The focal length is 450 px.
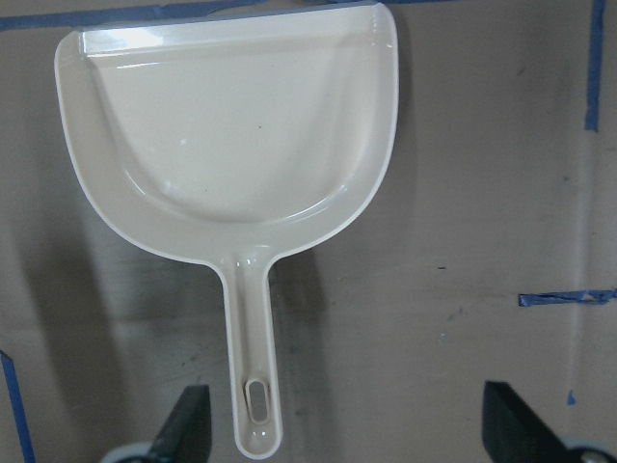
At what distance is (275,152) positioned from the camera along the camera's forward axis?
13.67 inches

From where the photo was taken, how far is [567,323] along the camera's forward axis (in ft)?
1.25

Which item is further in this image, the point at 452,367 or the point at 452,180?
the point at 452,367

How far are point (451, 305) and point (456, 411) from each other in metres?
0.10

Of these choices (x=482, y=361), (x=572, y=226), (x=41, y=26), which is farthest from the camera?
(x=482, y=361)

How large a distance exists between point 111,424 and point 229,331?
0.19 meters

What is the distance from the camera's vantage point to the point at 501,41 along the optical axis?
1.092 feet

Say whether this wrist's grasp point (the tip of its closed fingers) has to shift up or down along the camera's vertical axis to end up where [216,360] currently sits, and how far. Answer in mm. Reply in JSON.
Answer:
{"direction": "down", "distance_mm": 53}

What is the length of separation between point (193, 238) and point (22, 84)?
173 mm

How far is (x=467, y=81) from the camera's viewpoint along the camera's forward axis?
0.34m

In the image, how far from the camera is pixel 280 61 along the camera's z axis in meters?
0.33

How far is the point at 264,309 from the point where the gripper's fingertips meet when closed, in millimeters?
144

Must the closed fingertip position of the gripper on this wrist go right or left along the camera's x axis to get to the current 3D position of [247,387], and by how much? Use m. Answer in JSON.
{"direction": "left", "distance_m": 0.054}

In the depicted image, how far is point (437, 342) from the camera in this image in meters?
0.38

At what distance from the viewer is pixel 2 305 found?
372 mm

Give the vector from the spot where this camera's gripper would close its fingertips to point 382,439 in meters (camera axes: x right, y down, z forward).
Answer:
(0.052, 0.129, 0.241)

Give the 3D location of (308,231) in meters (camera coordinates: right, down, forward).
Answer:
(-0.002, 0.000, 0.318)

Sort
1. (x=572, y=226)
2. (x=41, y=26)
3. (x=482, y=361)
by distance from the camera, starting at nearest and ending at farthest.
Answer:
(x=41, y=26) → (x=572, y=226) → (x=482, y=361)

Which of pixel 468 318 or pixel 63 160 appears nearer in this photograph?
pixel 63 160

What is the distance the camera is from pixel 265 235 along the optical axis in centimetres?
34.2

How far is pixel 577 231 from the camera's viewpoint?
363mm

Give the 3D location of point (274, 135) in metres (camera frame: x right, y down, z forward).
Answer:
(-0.028, -0.074, 0.345)

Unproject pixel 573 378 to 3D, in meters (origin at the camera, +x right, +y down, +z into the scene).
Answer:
(0.229, 0.128, 0.390)

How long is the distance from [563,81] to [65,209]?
39.9 centimetres

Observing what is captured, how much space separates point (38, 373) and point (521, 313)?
41.6 centimetres

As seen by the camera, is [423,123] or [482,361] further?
[482,361]

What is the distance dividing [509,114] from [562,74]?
4.8cm
